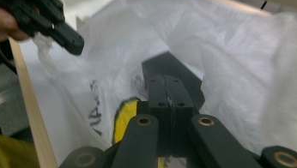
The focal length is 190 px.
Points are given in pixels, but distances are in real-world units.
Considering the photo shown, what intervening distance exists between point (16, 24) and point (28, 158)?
0.826ft

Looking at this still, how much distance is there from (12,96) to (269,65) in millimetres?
1574

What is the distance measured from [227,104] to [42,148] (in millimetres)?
272

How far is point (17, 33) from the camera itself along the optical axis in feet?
0.85

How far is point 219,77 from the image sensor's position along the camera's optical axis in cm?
31.1

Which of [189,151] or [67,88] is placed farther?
[67,88]

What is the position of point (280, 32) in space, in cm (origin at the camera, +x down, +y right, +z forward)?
(-10.9, 27.7, 38.9)

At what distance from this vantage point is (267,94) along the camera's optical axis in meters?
0.28

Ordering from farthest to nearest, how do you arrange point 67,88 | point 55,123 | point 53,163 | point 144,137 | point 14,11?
point 67,88, point 55,123, point 53,163, point 14,11, point 144,137

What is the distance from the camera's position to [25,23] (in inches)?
8.46

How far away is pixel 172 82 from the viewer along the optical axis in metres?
0.12

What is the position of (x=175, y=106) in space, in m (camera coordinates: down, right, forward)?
(0.010, 0.012, 0.082)

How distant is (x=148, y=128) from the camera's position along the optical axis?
0.07 meters

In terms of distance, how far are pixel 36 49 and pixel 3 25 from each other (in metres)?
0.22

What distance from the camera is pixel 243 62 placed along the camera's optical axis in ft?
1.11

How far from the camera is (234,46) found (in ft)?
1.21

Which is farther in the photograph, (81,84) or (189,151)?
(81,84)

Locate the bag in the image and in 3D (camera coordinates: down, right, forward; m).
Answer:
[243, 63], at (-0.038, 0.171, 0.336)
